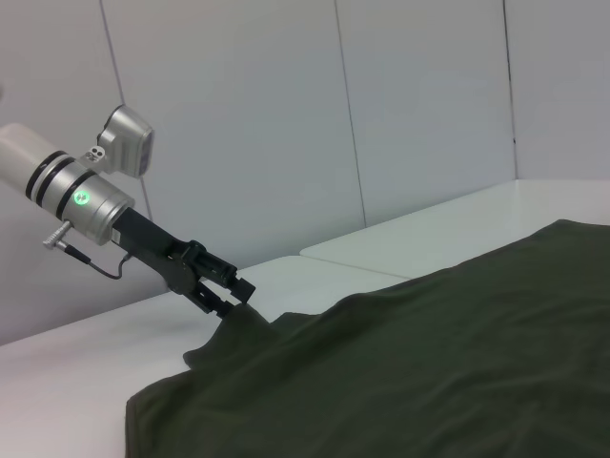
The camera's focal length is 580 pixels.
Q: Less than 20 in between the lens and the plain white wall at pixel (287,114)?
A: Nope.
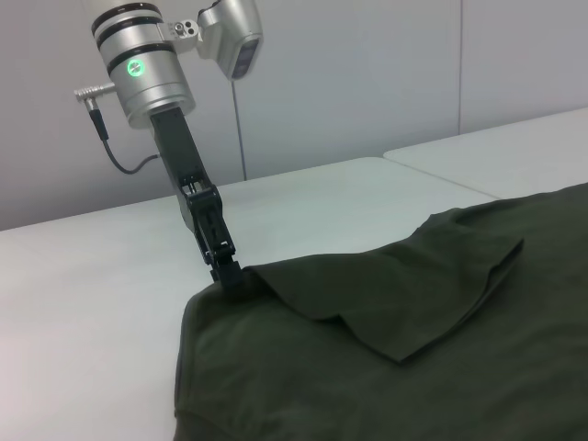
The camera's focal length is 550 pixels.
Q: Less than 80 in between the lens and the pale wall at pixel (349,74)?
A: Yep.
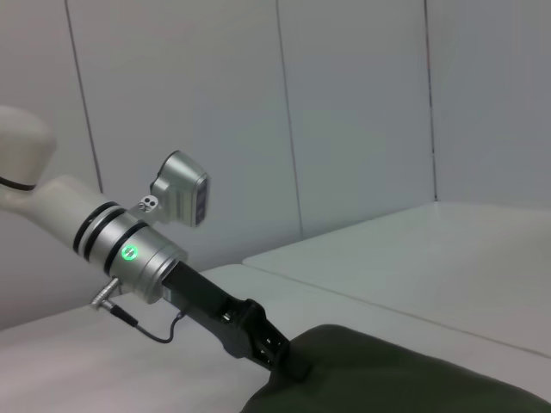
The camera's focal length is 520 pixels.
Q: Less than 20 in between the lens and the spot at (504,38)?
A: Nope.
